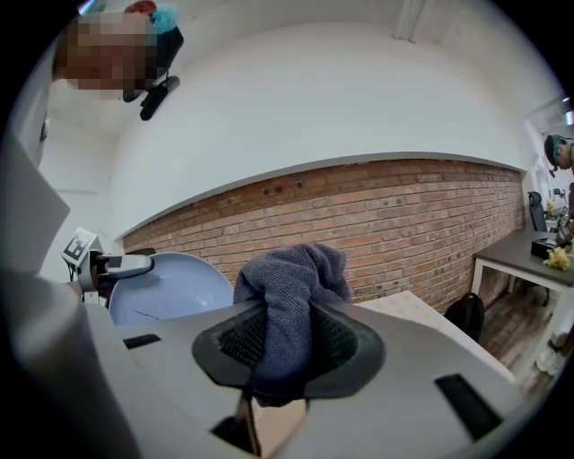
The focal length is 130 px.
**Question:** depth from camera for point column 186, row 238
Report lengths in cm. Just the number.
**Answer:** 96.8

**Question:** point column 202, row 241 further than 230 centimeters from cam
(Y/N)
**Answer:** N

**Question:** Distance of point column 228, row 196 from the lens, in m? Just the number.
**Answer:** 0.866

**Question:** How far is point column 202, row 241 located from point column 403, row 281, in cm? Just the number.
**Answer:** 141.8

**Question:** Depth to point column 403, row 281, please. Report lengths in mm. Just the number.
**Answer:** 665

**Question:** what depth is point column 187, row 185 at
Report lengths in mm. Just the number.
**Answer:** 749

